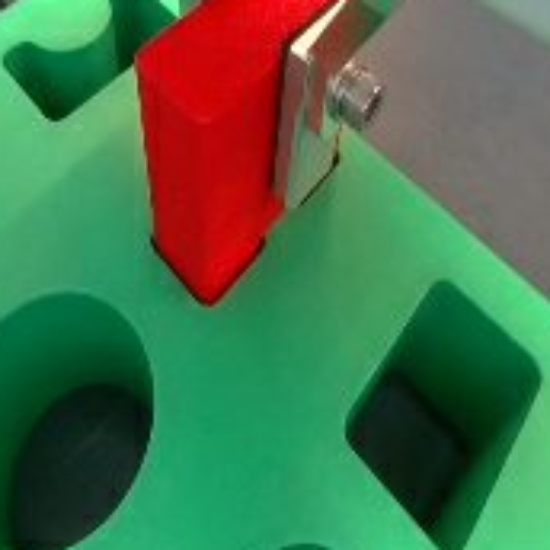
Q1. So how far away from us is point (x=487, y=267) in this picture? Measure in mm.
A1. Around 161 mm.

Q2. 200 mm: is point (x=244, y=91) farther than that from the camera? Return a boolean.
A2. false

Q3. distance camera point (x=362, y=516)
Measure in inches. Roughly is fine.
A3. About 5 in from the camera.

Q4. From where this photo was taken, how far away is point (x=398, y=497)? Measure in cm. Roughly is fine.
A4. Estimated at 18 cm.

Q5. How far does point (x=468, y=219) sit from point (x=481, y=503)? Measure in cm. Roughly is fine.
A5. Best guess: 12 cm.

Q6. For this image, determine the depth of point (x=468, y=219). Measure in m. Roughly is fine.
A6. It's 0.23 m away.

